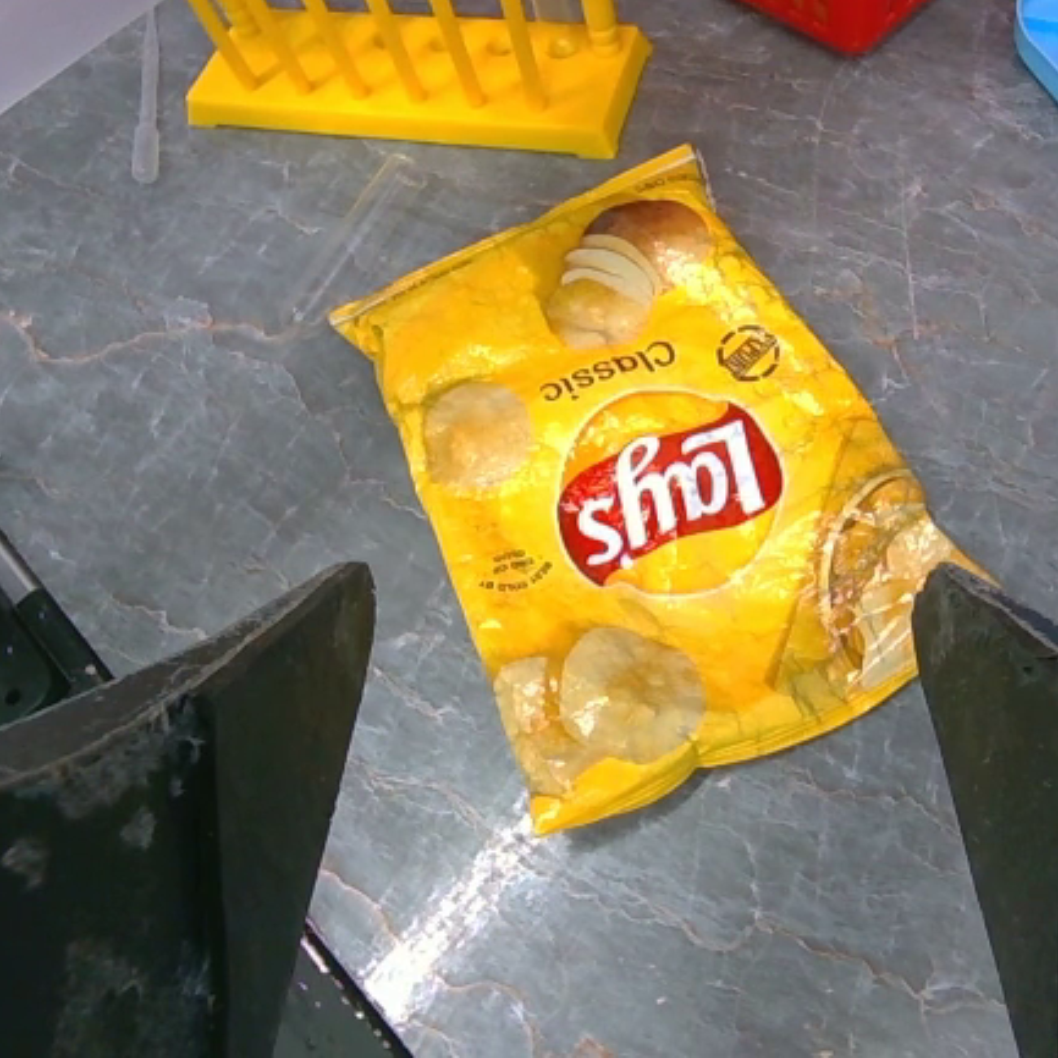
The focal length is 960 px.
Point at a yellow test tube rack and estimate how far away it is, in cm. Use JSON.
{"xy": [507, 79], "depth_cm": 46.7}
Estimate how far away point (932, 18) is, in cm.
46.7
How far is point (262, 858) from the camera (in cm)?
10.8
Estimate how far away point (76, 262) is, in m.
0.47
